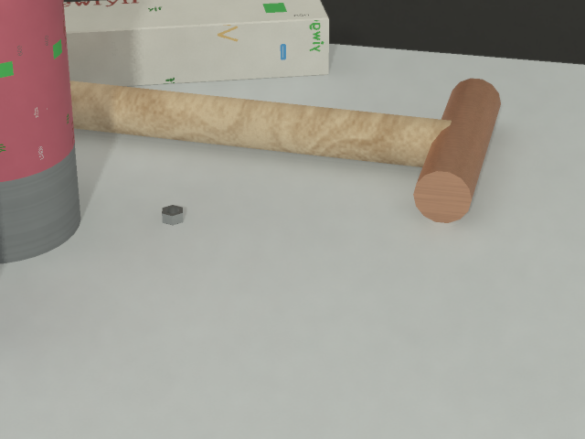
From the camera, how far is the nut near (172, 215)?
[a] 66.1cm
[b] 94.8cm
a
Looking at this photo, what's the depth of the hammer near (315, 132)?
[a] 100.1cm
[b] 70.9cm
b
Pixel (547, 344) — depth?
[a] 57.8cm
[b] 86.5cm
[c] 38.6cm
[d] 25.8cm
a
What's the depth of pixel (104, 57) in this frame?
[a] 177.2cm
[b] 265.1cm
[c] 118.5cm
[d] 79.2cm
d
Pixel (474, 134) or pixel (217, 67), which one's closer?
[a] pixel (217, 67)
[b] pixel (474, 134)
b
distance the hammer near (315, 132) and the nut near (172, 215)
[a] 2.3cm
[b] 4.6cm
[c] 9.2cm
c
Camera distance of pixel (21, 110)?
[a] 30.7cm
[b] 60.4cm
b
